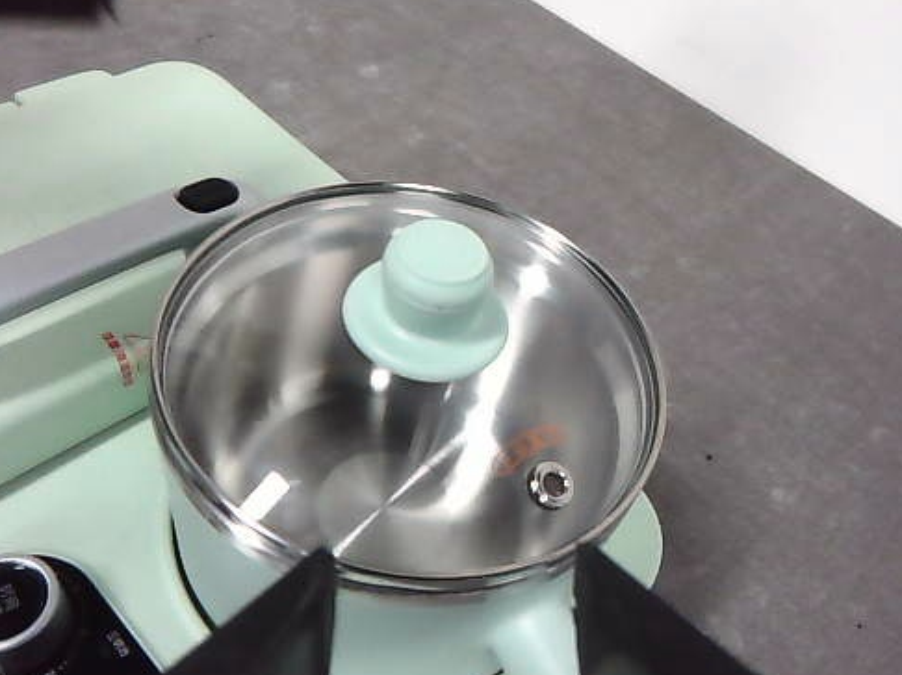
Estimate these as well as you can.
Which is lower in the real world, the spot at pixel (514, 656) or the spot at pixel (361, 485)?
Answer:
spot at pixel (361, 485)
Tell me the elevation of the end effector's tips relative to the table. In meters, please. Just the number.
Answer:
0.226
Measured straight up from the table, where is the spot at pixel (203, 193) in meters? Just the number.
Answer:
0.127
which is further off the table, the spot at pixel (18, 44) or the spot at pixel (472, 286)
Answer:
spot at pixel (472, 286)
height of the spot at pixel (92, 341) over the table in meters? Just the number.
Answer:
0.090
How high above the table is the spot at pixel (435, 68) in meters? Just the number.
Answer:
0.000
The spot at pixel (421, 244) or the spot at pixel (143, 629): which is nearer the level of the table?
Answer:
spot at pixel (143, 629)
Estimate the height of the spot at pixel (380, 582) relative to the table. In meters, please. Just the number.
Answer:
0.141
